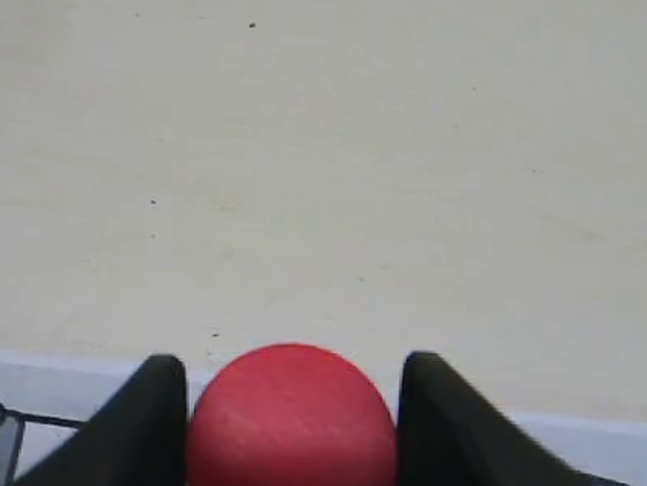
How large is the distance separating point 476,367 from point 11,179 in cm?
17.7

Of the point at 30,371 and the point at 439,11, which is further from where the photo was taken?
the point at 439,11

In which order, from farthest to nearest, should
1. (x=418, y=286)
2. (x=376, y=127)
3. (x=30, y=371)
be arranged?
(x=376, y=127) → (x=418, y=286) → (x=30, y=371)

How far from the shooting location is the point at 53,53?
291 millimetres

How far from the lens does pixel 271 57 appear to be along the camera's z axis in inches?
11.73

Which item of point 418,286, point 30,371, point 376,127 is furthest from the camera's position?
point 376,127

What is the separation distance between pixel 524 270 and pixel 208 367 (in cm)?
11.5

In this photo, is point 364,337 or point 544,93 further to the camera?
point 544,93

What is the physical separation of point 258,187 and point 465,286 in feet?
0.269

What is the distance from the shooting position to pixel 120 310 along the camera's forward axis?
256mm

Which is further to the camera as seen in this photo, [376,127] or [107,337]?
[376,127]

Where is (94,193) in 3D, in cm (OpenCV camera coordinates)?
(-8.3, -1.8, 27.1)

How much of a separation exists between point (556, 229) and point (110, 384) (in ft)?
0.544

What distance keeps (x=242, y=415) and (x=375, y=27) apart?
0.223 metres

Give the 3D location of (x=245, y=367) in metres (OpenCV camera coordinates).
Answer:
(-0.013, 0.020, 0.122)

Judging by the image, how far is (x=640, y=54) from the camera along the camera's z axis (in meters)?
0.311

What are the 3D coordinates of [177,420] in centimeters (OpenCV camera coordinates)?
(-2.1, 2.5, 10.8)

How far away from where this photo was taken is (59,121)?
0.281 m

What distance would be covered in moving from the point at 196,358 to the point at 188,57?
12.0 cm

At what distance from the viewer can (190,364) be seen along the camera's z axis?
0.252 metres

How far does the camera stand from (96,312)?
25.6cm

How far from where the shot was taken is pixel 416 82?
0.299m

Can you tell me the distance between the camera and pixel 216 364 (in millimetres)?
253
